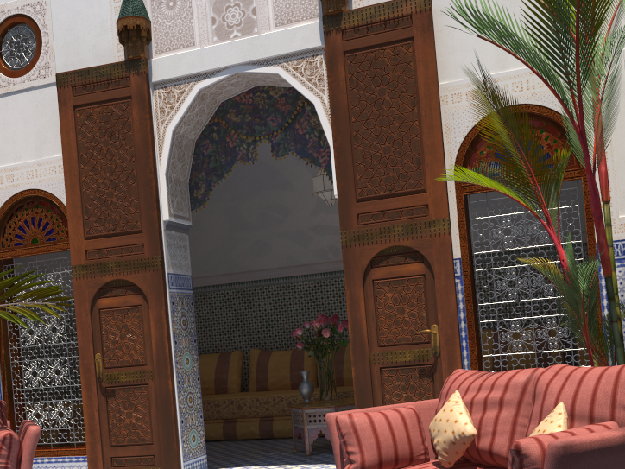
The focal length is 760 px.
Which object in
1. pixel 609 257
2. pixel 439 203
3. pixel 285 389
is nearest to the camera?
pixel 609 257

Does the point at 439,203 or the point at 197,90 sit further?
the point at 197,90

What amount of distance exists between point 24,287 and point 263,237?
313 cm

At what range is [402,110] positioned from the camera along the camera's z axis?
3932 millimetres

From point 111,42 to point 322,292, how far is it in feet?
8.99

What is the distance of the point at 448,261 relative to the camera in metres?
3.76

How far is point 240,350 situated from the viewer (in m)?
6.72

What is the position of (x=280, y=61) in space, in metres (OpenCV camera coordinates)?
(-0.17, -0.93, 4.27)

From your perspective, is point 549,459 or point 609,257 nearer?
point 549,459

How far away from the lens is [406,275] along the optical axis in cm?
385

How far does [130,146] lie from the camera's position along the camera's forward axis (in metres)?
4.48

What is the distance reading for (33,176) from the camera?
4.79m

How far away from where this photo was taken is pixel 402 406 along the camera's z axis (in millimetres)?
3082

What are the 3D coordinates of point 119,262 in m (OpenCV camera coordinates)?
(-1.11, 0.16, 4.41)

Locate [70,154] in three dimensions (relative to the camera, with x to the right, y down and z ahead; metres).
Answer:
(-1.41, -0.46, 4.57)

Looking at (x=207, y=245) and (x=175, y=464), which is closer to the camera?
(x=175, y=464)

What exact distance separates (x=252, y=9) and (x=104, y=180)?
1279mm

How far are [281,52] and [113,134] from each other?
1.09 metres

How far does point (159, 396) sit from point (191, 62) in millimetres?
1892

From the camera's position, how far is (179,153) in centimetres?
456

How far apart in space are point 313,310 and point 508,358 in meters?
1.75

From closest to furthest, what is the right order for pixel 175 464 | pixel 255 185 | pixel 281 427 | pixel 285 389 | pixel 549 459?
pixel 549 459
pixel 175 464
pixel 281 427
pixel 285 389
pixel 255 185

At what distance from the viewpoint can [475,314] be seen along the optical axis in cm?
381
